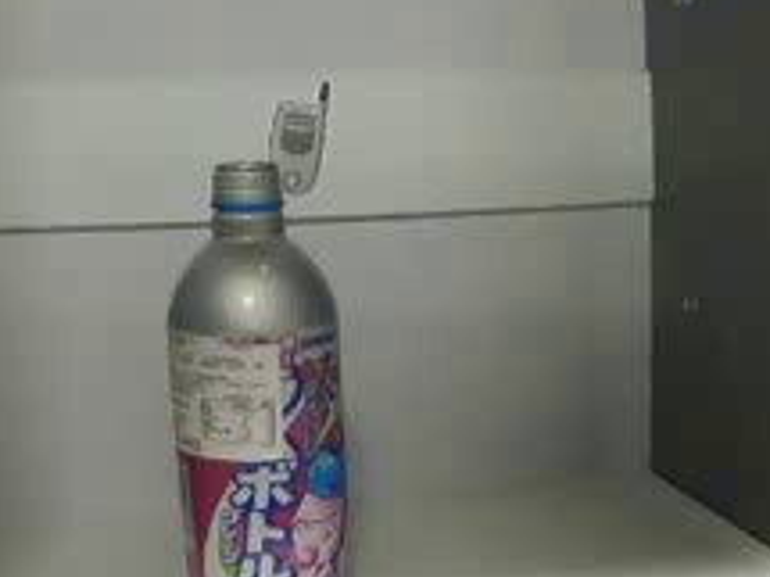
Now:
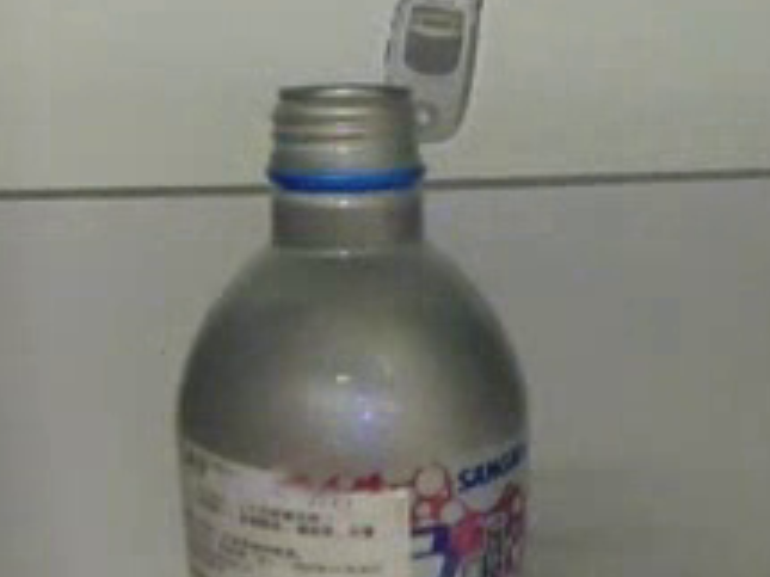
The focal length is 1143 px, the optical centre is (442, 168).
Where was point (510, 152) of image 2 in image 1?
[346, 201]
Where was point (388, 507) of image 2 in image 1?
[269, 353]
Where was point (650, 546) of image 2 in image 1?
[452, 457]
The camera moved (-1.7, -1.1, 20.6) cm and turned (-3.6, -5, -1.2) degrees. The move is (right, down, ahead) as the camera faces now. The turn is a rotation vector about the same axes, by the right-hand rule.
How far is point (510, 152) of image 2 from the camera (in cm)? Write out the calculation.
Same point in image 1: (346, 201)
Lens distortion: small
With the camera's turn undone = (346, 201) rotated by (3.6, 5, 1.2) degrees = (446, 128)
Disparity in x = 446 - 510 = -64 px
Pixels from centre = 446 - 442 = 4 px
Depth = (focal length × move right - pixels from centre × move ahead) / disparity = (1143 × (-1.7) - 4 × 20.6) / (-64) = (-1943.1 - 82.4) / (-64) = -2025.5 / (-64) = 31.6 cm
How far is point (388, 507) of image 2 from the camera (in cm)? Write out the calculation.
Same point in image 1: (269, 353)
Lens distortion: too large to triangulate
Depth by eye ≈ 16.0 cm
